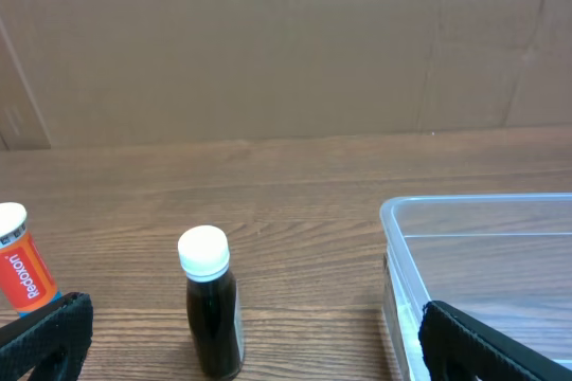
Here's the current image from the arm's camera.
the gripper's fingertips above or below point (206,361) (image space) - above
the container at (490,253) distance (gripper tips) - 10 in
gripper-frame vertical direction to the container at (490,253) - down
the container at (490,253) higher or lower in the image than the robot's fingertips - higher
